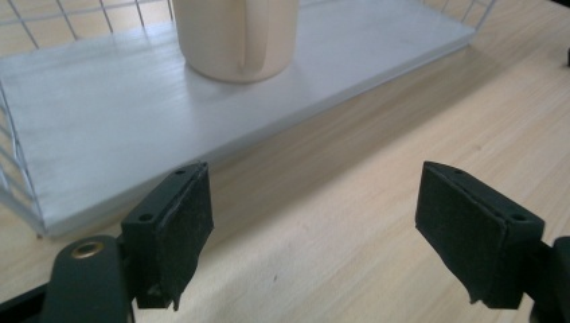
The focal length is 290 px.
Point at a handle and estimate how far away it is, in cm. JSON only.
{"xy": [248, 67], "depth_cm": 17.1}
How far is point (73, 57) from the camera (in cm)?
20.7
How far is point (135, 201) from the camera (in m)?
0.152
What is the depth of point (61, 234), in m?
0.140
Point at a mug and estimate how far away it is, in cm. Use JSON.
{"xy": [235, 32], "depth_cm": 17.1}
